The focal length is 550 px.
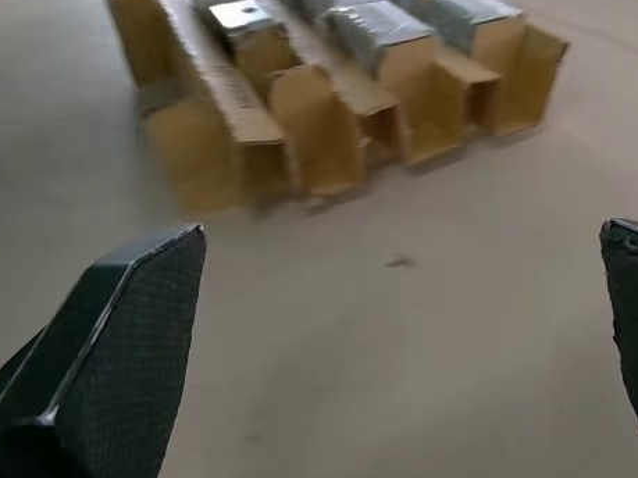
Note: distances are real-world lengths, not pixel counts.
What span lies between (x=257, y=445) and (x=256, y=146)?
11.2 centimetres

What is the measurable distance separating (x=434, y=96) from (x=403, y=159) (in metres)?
0.03

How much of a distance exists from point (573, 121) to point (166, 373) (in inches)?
9.25

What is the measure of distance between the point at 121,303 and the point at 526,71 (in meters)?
0.22

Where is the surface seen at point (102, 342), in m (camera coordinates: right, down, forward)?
(-0.025, 0.012, 0.065)

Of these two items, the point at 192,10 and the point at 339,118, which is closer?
the point at 339,118

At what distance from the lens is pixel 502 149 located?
0.789 feet

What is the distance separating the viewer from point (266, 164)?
212mm

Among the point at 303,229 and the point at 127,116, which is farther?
the point at 127,116

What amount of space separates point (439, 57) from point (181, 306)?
17.8 cm

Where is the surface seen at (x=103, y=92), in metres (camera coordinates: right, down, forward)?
(-0.120, -0.082, 0.308)

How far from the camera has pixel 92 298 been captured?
70 millimetres

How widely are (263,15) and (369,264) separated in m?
0.14

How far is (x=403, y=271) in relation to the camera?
0.19 meters

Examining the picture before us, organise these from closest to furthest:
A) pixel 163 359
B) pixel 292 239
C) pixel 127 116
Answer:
pixel 163 359 < pixel 292 239 < pixel 127 116

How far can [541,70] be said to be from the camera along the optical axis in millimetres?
232

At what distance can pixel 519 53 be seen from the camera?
238 millimetres

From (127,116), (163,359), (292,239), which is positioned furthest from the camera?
(127,116)

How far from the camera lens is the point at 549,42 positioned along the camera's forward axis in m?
0.22

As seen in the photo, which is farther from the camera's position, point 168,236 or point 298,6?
point 298,6

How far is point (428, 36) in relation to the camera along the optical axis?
21.9 cm

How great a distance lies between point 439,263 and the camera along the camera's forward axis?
0.19m

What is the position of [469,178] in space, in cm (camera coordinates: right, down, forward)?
(6.3, -2.6, 22.7)
